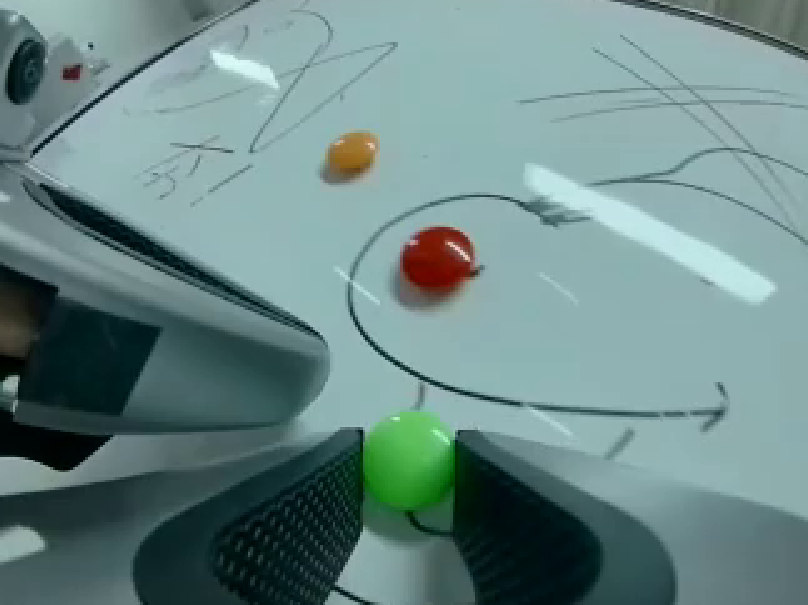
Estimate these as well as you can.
Of the two, the small green magnet seen at x=409, y=453 and the red magnet seen at x=436, y=263, the farther is the red magnet.
The span of the red magnet seen at x=436, y=263 from edge to edge is 2.9 cm.
